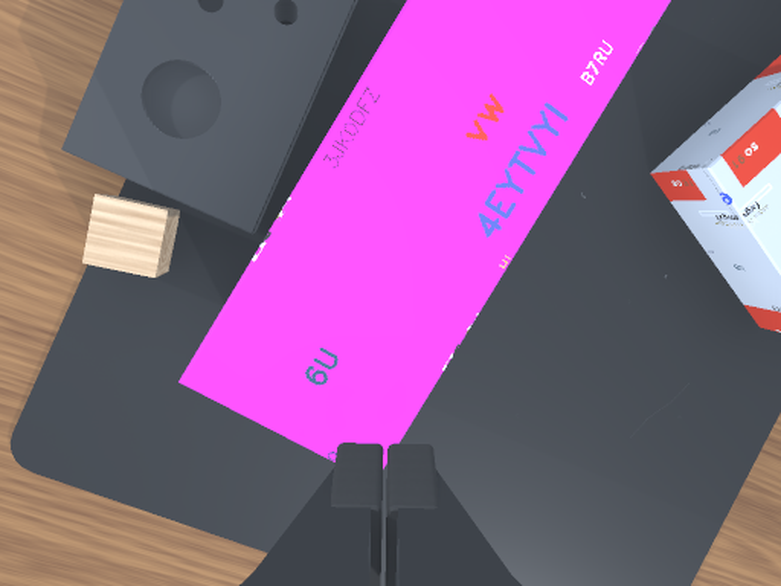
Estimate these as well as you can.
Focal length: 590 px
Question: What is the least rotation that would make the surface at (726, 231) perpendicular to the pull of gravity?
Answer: ~90°

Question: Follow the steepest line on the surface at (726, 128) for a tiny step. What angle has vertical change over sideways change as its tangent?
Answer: ~90°

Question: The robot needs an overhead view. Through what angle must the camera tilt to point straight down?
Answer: ~13°

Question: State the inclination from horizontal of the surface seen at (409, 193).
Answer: ~0°

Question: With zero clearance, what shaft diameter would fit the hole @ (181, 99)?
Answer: ~26 mm

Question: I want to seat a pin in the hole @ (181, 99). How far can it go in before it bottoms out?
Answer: ~5 mm

